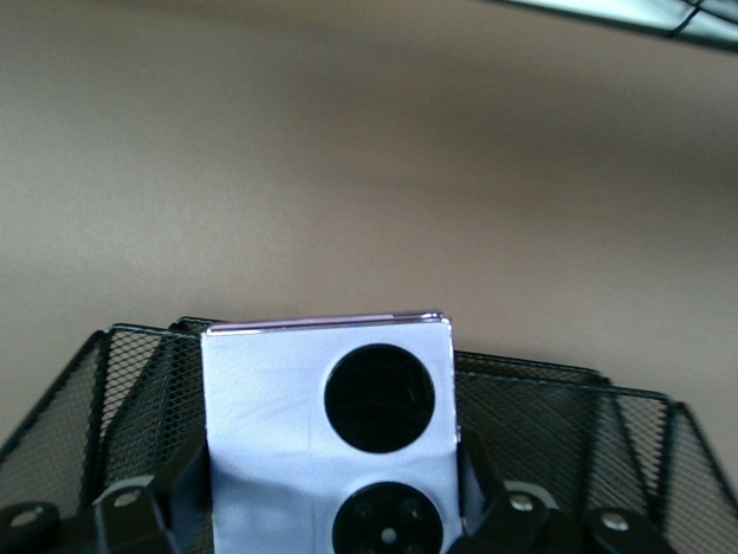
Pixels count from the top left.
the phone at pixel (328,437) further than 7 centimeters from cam yes
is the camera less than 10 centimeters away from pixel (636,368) no
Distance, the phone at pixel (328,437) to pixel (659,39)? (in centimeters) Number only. 30.1
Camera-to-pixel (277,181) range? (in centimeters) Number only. 26.5
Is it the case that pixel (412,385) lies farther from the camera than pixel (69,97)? no
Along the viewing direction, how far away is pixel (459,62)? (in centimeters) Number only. 27.1
